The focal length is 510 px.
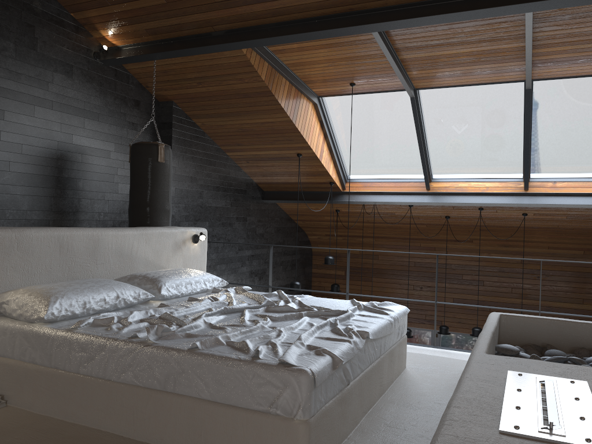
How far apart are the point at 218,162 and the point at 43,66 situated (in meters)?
2.85

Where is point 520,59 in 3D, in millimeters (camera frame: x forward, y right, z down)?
(5336, 2332, -1683)

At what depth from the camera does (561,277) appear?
869cm

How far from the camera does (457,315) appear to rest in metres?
9.39

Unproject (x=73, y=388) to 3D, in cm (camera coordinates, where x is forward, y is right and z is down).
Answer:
(246, -107, 80)

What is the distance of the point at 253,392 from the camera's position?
207 centimetres

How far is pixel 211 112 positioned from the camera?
6.44 meters

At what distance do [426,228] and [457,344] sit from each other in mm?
2608

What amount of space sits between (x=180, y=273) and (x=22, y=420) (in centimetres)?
151

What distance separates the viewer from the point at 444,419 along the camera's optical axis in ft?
5.51

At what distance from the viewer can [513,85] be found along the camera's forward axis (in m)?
6.06

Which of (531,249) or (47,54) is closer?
(47,54)

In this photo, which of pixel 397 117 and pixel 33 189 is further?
pixel 397 117

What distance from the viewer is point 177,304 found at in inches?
133

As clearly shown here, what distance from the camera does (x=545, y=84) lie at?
5931 millimetres

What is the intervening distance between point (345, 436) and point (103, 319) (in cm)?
136

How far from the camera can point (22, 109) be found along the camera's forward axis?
15.3 feet

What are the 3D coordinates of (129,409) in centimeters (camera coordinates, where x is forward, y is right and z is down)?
(231, -75, 85)

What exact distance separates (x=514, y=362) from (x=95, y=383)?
6.41 feet

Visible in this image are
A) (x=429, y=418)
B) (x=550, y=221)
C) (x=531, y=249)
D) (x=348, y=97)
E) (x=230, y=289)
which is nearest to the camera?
(x=429, y=418)

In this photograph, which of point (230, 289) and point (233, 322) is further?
point (230, 289)

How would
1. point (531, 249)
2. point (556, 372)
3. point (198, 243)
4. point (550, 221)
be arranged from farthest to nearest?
point (531, 249), point (550, 221), point (198, 243), point (556, 372)

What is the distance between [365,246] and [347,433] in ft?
25.3
